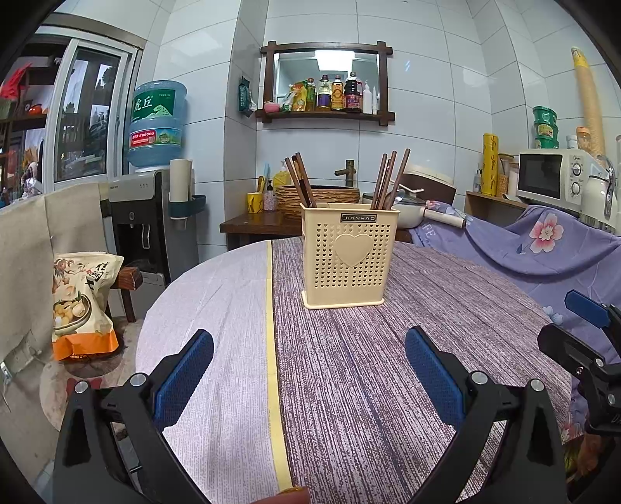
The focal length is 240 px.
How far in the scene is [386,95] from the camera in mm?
1032

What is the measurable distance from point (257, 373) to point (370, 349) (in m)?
0.137

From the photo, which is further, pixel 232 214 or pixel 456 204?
pixel 456 204

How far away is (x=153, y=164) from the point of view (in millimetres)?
769

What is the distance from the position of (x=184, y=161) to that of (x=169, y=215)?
0.725 feet

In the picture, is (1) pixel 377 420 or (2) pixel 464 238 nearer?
(1) pixel 377 420

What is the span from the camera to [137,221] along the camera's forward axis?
0.765 meters

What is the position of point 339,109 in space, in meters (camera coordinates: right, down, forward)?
(0.153, -0.799, 1.062)

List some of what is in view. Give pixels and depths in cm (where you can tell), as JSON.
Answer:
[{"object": "water dispenser", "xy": [150, 217]}, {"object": "microwave", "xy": [551, 178]}, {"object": "round table", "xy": [446, 349]}, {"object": "purple flowered cloth", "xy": [543, 248]}, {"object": "cream perforated utensil holder", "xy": [351, 256], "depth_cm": 33.8}, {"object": "snack bag", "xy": [80, 302]}]

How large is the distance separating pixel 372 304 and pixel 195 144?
1016mm

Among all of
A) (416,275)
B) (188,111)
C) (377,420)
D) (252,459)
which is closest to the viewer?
(252,459)

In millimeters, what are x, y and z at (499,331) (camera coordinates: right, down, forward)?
(300, 111, 278)

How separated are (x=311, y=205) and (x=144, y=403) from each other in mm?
332

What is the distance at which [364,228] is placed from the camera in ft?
1.066

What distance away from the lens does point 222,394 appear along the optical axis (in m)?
0.199

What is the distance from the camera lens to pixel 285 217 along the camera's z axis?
105.4 centimetres

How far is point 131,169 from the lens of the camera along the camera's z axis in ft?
2.640

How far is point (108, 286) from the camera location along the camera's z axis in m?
0.380
